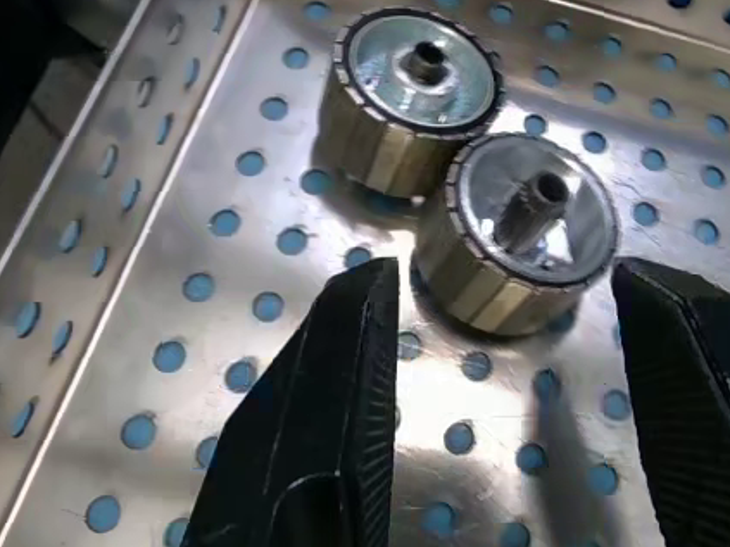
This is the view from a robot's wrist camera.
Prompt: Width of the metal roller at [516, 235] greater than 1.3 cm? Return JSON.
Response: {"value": true}

